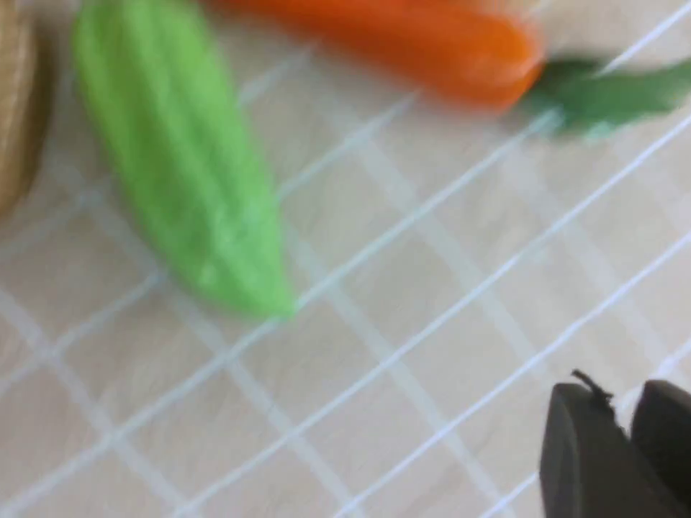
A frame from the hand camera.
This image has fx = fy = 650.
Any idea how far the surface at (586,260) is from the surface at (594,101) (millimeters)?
65 mm
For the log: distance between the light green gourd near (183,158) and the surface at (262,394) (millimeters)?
93 mm
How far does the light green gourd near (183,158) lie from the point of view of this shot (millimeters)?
208 mm
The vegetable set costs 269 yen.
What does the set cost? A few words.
269 yen
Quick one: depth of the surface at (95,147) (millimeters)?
242 mm
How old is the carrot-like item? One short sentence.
I can't tell its age from a photo.
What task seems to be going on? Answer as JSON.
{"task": "possibly picking up or sorting vegetable-like items on a table"}
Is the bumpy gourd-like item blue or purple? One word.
Green
